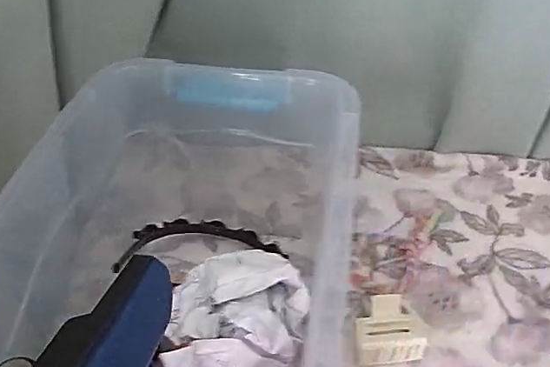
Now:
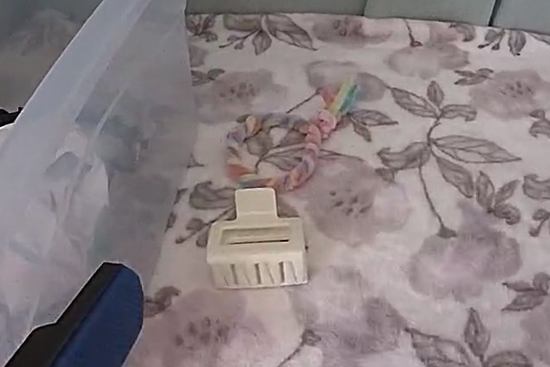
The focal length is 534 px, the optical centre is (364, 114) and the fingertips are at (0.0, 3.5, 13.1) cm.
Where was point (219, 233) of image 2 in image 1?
[361, 327]
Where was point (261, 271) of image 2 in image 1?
[396, 353]
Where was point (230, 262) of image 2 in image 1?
[376, 348]
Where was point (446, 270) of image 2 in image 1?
[514, 345]
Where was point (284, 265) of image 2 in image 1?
[412, 348]
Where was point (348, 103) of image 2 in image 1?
[436, 226]
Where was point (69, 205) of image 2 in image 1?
[285, 315]
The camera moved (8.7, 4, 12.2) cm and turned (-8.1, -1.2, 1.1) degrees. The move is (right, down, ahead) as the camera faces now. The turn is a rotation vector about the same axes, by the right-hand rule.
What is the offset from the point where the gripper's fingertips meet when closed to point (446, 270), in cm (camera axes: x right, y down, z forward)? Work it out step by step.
In image 1: (514, 345)
Lens distortion: too large to triangulate
Estimated depth ≈ 28.7 cm
Right of the camera ≈ 4.5 cm
Down from the camera ≈ 8.7 cm
From the fingertips = (right, down, depth) - fingertips = (4.5, 8.7, 28.7) - (0.0, 3.5, 13.1) = (4.5, 5.2, 15.6) cm
If I closed now, would that point be between the fingertips? no
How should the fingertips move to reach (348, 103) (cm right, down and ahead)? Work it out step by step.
In image 1: (436, 226)
Lens distortion: small
Corrected for the turn = (436, 226) rotated by (8.1, 1.2, -1.1) degrees = (447, 148)
Parallax in x = 447 - 348 = 99 px
Pixels from centre = 447 - 364 = 83 px
Depth = (focal length × move right - pixels from centre × move ahead) / parallax = (534 × 8.7 - 83 × 12.2) / 99 = (4645.8 - 1012.6) / 99 = 3633.2 / 99 = 36.7 cm
Right of the camera = (x - centre x) × depth / focal length = (348 - 364) × 36.7 / 534 = -1.1 cm
Down from the camera = (y - centre y) × depth / focal length = (103 - 114) × 36.7 / 534 = -0.8 cm
From the fingertips = (right, down, depth) - fingertips = (-1.1, -0.8, 36.7) - (0.0, 3.5, 13.1) = (-1.1, -4.3, 23.6) cm
If I closed now, would that point be between the fingertips? no
